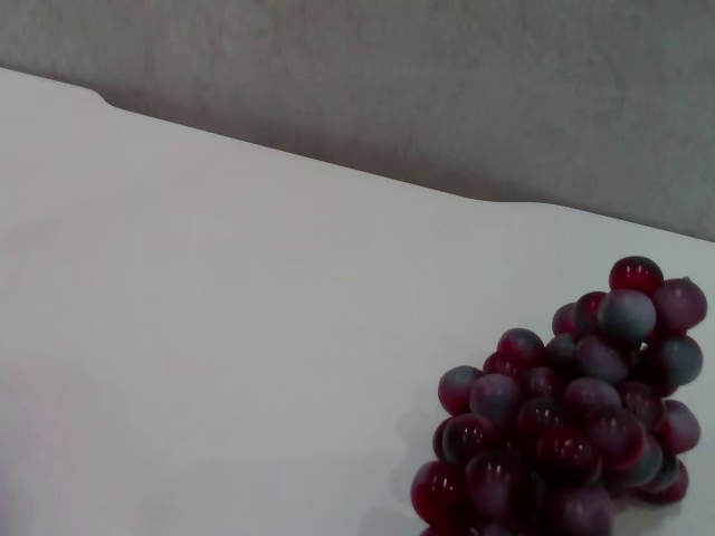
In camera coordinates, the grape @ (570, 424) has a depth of 203 millimeters.
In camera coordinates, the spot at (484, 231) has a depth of 427 millimeters.
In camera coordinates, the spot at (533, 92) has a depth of 451 millimeters.
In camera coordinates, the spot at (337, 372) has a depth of 299 millimeters.
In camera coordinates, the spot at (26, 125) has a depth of 527 millimeters.
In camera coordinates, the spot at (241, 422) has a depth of 269 millimeters.
